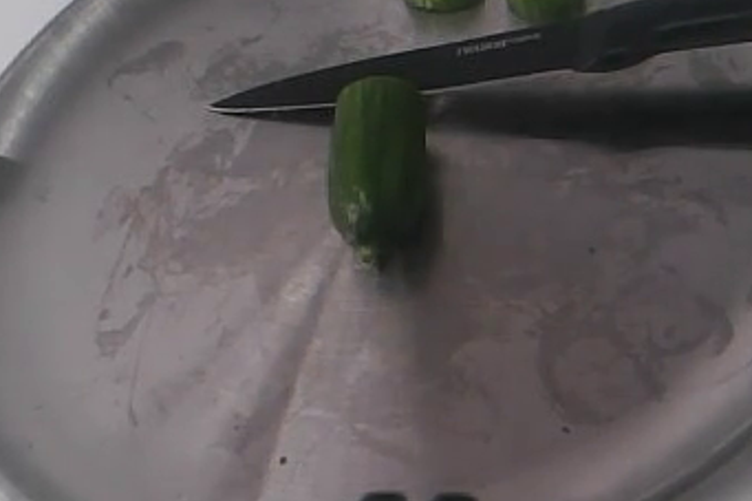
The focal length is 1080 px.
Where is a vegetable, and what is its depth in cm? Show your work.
Position in the image: (380, 164)
Edges: (379, 76), (379, 265)
Span in the image = 265 - 76 = 189 px
Physical span ≈ 5.1 cm
Depth = focal length · physical span / span in the image = 1080 · 5.1 / 189 = 29.1 cm
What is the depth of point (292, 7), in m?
0.339
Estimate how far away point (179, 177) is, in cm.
30.1
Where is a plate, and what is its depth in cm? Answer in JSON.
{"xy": [36, 179], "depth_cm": 31.5}
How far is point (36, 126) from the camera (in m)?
0.329
